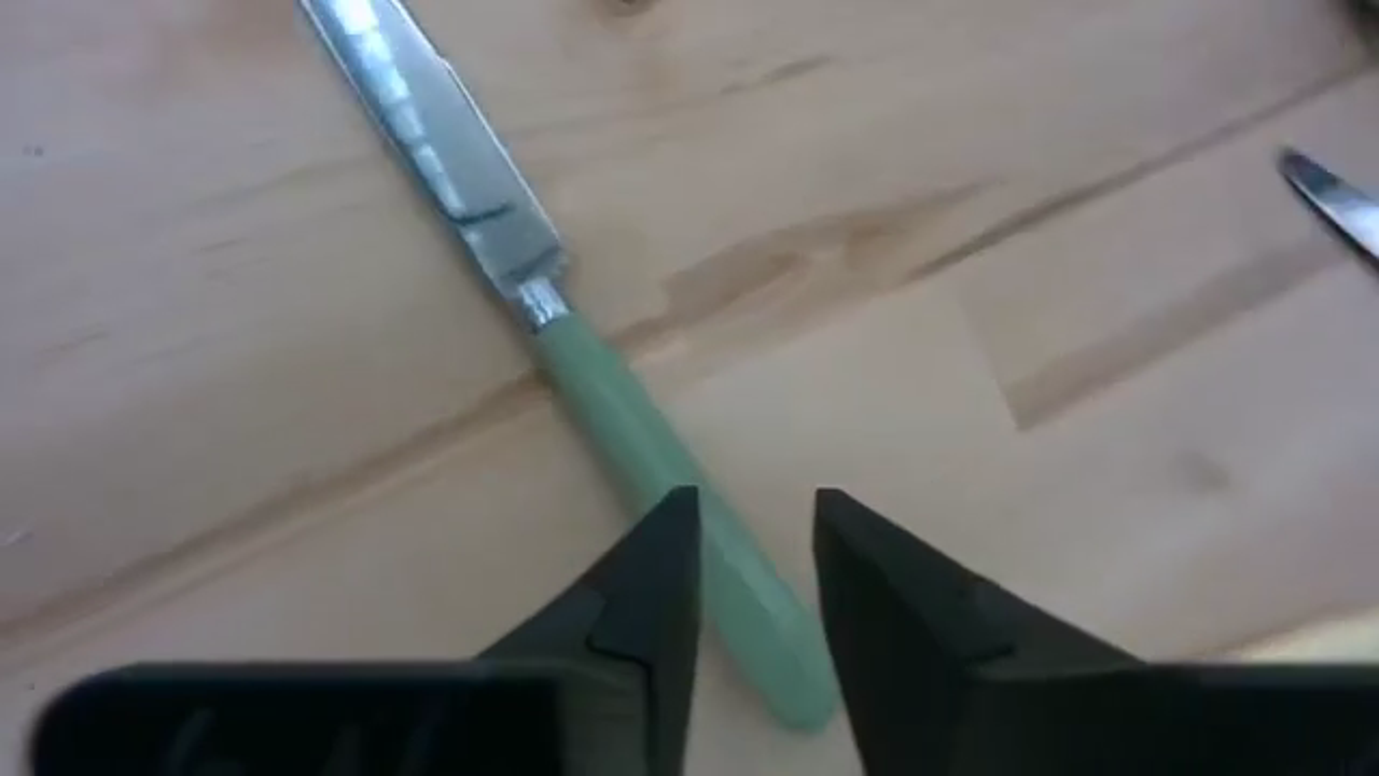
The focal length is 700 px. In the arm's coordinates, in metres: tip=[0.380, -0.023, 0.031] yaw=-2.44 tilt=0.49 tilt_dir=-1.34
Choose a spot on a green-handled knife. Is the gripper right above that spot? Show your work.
Green-handled knife: pixel (410, 87)
Going straight down, the gripper lands at: (700, 501)
Offset right in the picture ≈ -0.060 m
Offset up in the picture ≈ 0.085 m
Picture right, in the arm's axes = (cos(yaw), sin(yaw)) = (cos(-2.44), sin(-2.44)) = (-0.764, -0.645)
Picture up, in the arm's axes = (-sin(yaw), cos(yaw)) = (0.645, -0.764)
Move = offset right · picture right + offset up · picture up = -0.060 · (-0.764, -0.645) + 0.085 · (0.645, -0.764) = (0.101, -0.026) m
Target = tip + move = (0.380, -0.023) + (0.101, -0.026) = (0.481, -0.049) m
Length of the move = √(0.101² + (-0.026)²) = 0.104 m
Lined up (within 0.02 m)? 0.104 ≥ 0.02, so no
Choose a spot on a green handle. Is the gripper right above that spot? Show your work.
Green handle: pixel (768, 626)
Going straight down, the gripper lands at: (700, 501)
Offset right in the picture ≈ 0.013 m
Offset up in the picture ≈ -0.025 m
Picture right, in the arm's axes = (cos(yaw), sin(yaw)) = (cos(-2.44), sin(-2.44)) = (-0.764, -0.645)
Picture up, in the arm's axes = (-sin(yaw), cos(yaw)) = (0.645, -0.764)
Move = offset right · picture right + offset up · picture up = 0.013 · (-0.764, -0.645) + (-0.025) · (0.645, -0.764) = (-0.026, 0.011) m
Target = tip + move = (0.380, -0.023) + (-0.026, 0.011) = (0.354, -0.012) m
Length of the move = √((-0.026)² + 0.011²) = 0.028 m
Lined up (within 0.02 m)? 0.028 ≥ 0.02, so no
